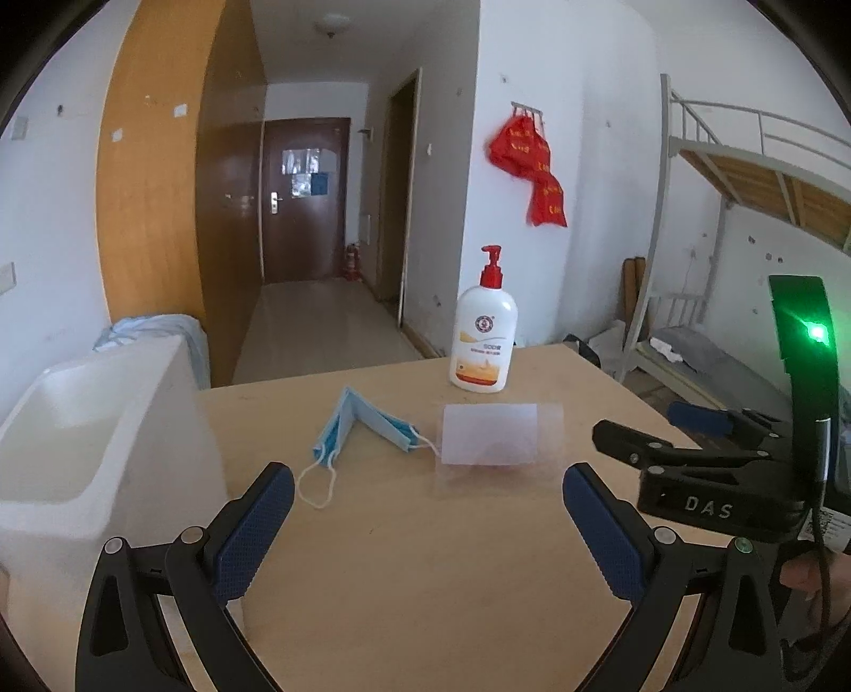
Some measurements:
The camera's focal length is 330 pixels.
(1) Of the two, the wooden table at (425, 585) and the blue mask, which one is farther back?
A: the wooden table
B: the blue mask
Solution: B
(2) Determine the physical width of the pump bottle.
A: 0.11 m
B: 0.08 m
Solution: B
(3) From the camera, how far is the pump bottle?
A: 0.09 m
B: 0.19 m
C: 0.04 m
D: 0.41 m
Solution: D
